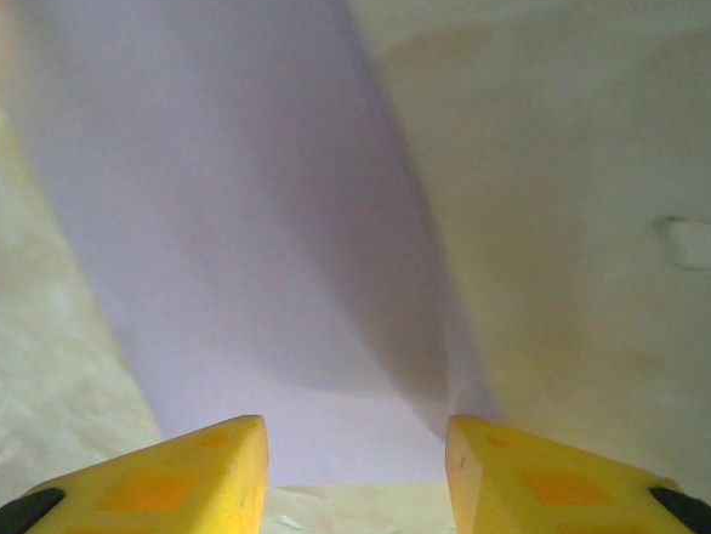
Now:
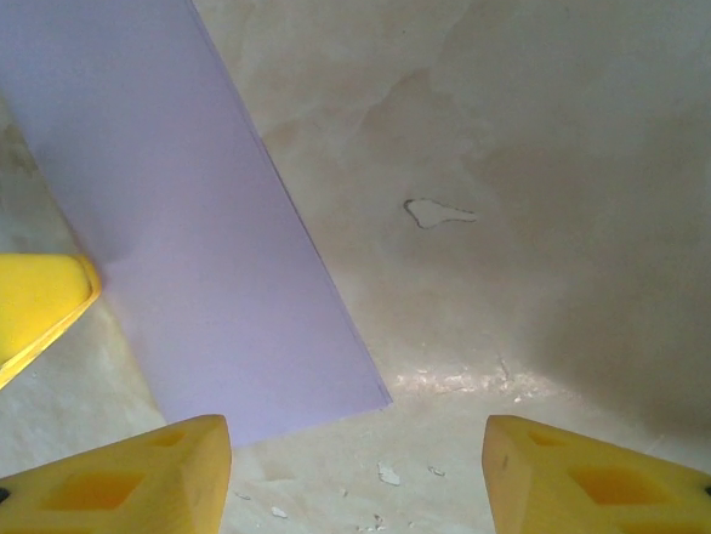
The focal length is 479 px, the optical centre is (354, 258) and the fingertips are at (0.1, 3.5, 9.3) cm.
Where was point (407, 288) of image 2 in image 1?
[604, 341]
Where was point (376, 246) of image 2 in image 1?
[579, 268]
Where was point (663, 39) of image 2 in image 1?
out of view
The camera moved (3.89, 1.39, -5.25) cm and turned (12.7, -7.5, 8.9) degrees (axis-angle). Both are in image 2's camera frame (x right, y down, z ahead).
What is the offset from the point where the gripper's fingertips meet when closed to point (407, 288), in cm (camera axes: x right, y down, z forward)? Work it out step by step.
Same point in image 1: (604, 341)
Lens distortion: small
With the camera's turn undone = (604, 341) rotated by (-12.7, 7.5, -8.9) degrees = (729, 417)
Shift in x = 729 - 407 = 322 px
Pixels from centre = 729 - 354 = 375 px
Depth = (focal length * move right - pixels from centre * move ahead) / shift = (479 * 3.89 - 375 * (-5.25)) / 322 = (1863.31 - (-1968.75)) / 322 = 3832.06 / 322 = 11.9 cm
Right of the camera = (x - centre x) * depth / focal length = (407 - 354) * 11.9 / 479 = 1.3 cm
Down from the camera = (y - centre y) * depth / focal length = (288 - 258) * 11.9 / 479 = 0.7 cm
From the fingertips = (right, down, depth) - fingertips = (1.3, 0.7, 11.9) - (0.1, 3.5, 9.3) = (1.2, -2.8, 2.6) cm
Between the fingers? no
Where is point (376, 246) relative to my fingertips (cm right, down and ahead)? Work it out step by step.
Same point in image 1: (579, 268)
Lens distortion: small
With the camera's turn undone = (579, 268) rotated by (-12.7, 7.5, -8.9) degrees = (675, 337)
Shift in x = 675 - 376 = 299 px
Pixels from centre = 675 - 354 = 321 px
Depth = (focal length * move right - pixels from centre * move ahead) / shift = (479 * 3.89 - 321 * (-5.25)) / 299 = (1863.31 - (-1685.25)) / 299 = 3548.56 / 299 = 11.9 cm
Right of the camera = (x - centre x) * depth / focal length = (376 - 354) * 11.9 / 479 = 0.5 cm
Down from the camera = (y - centre y) * depth / focal length = (246 - 258) * 11.9 / 479 = -0.3 cm
From the fingertips = (right, down, depth) - fingertips = (0.5, -0.3, 11.9) - (0.1, 3.5, 9.3) = (0.4, -3.8, 2.6) cm
Between the fingers? no
